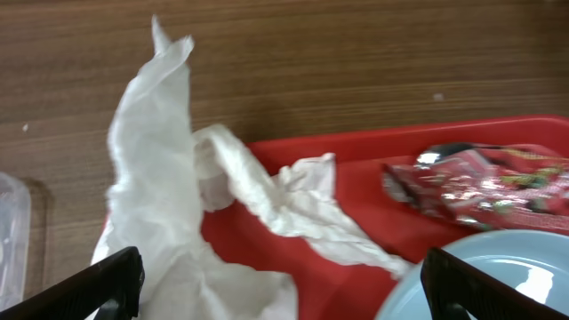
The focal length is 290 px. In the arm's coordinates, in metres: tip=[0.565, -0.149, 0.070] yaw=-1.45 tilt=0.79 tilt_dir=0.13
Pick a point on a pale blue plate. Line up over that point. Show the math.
Pale blue plate: pixel (522, 256)
Where the gripper would land: (284, 262)
Error right in the picture ≈ 0.129 m
Error up in the picture ≈ 0.004 m
Picture right, in the arm's axes = (cos(yaw), sin(yaw)) = (cos(-1.45), sin(-1.45)) = (0.121, -0.993)
Picture up, in the arm's axes = (-sin(yaw), cos(yaw)) = (0.993, 0.121)
Move = error right * picture right + error up * picture up = 0.129 * (0.121, -0.993) + 0.004 * (0.993, 0.121) = (0.020, -0.128) m
Goal = tip + move = (0.565, -0.149) + (0.020, -0.128) = (0.585, -0.277) m
Length of the move = sqrt(0.020^2 + (-0.128)^2) = 0.130 m
Already lined up (within 0.02 m)? 0.130 >= 0.02, so no
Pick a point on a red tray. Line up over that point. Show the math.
Red tray: pixel (342, 292)
Where the gripper would land: (284, 262)
Error right in the picture ≈ 0.031 m
Error up in the picture ≈ -0.015 m
Picture right, in the arm's axes = (cos(yaw), sin(yaw)) = (cos(-1.45), sin(-1.45)) = (0.121, -0.993)
Picture up, in the arm's axes = (-sin(yaw), cos(yaw)) = (0.993, 0.121)
Move = error right * picture right + error up * picture up = 0.031 * (0.121, -0.993) + (-0.015) * (0.993, 0.121) = (-0.011, -0.033) m
Goal = tip + move = (0.565, -0.149) + (-0.011, -0.033) = (0.554, -0.182) m
Length of the move = sqrt((-0.011)^2 + (-0.033)^2) = 0.035 m
Already lined up (within 0.02 m)? 0.035 >= 0.02, so no
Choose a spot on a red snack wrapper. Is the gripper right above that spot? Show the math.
Red snack wrapper: pixel (489, 187)
Where the gripper would land: (284, 262)
Error right in the picture ≈ 0.117 m
Error up in the picture ≈ 0.042 m
Picture right, in the arm's axes = (cos(yaw), sin(yaw)) = (cos(-1.45), sin(-1.45)) = (0.121, -0.993)
Picture up, in the arm's axes = (-sin(yaw), cos(yaw)) = (0.993, 0.121)
Move = error right * picture right + error up * picture up = 0.117 * (0.121, -0.993) + 0.042 * (0.993, 0.121) = (0.056, -0.111) m
Goal = tip + move = (0.565, -0.149) + (0.056, -0.111) = (0.621, -0.260) m
Length of the move = sqrt(0.056^2 + (-0.111)^2) = 0.124 m
Lined up (within 0.02 m)? 0.124 >= 0.02, so no
